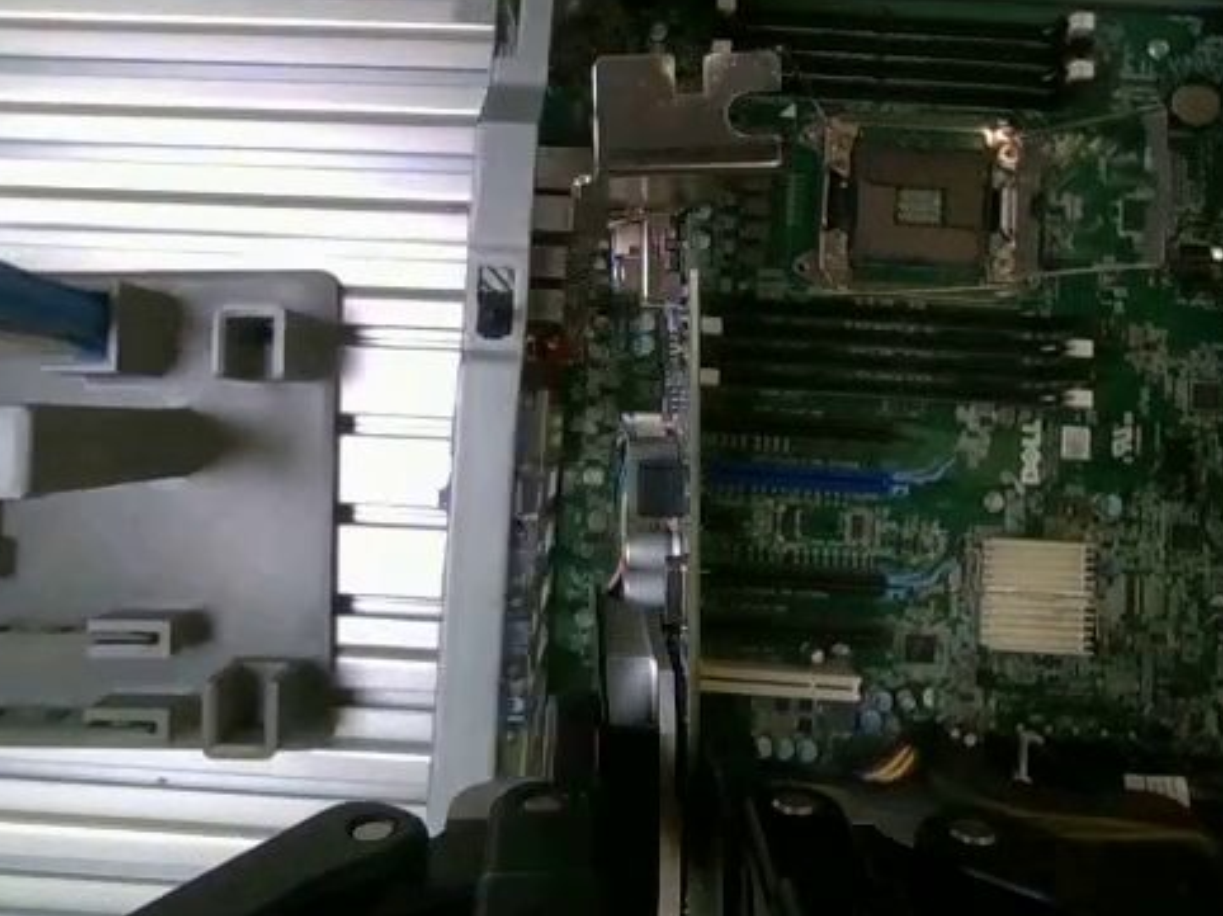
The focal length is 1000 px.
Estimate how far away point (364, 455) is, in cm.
44.4
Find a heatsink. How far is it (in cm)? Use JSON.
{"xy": [1039, 584], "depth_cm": 39.6}
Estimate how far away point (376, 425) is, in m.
0.445
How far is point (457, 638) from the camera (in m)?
0.264
